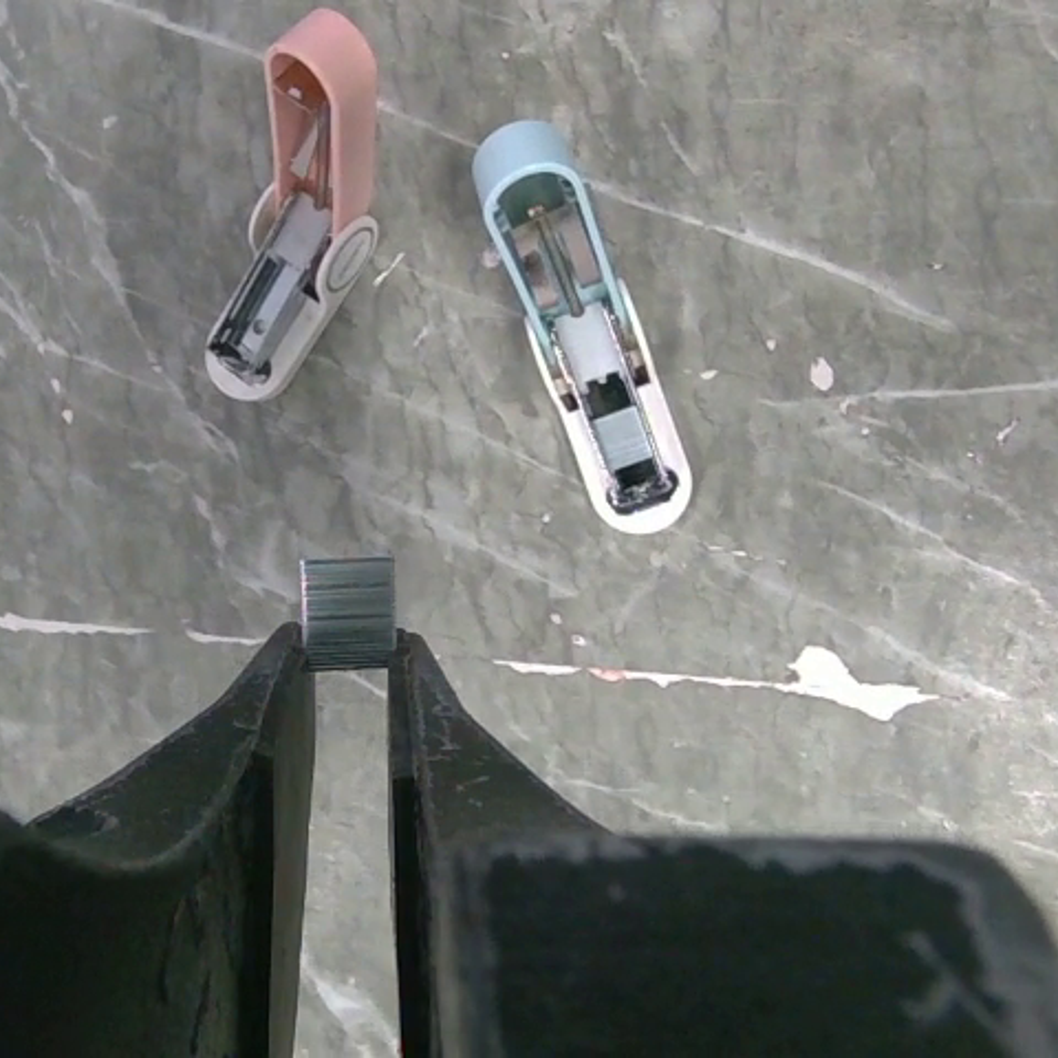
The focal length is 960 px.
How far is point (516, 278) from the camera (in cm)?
22.5
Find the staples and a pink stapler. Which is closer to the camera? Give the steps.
Staples: pixel (349, 611), depth ≈ 13.1 cm
Pink stapler: pixel (300, 208), depth ≈ 26.3 cm
Depths: 13.1 < 26.3
Closer to the camera: staples
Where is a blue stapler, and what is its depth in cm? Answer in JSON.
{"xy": [583, 320], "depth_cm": 24.6}
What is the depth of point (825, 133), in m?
0.246
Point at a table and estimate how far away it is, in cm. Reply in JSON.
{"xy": [1003, 664], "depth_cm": 24.5}
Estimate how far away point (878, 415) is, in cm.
24.8
